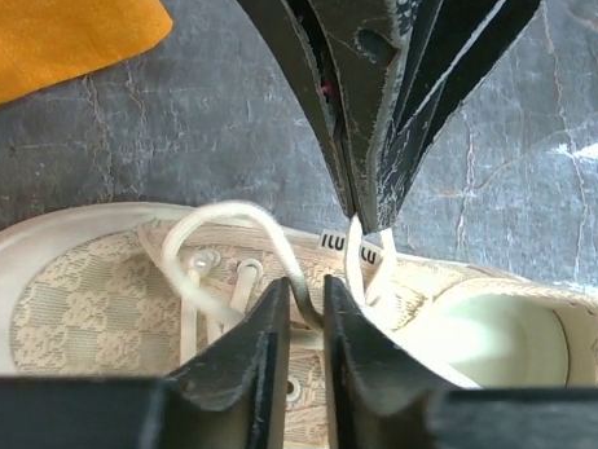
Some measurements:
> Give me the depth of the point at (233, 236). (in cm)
Approximately 18.3 cm.
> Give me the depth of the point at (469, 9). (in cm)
Approximately 11.5 cm.
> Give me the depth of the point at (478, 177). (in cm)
Approximately 27.2 cm.
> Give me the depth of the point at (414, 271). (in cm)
Approximately 17.9 cm.
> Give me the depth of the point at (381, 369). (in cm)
Approximately 8.4 cm.
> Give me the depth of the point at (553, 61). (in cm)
Approximately 30.2 cm.
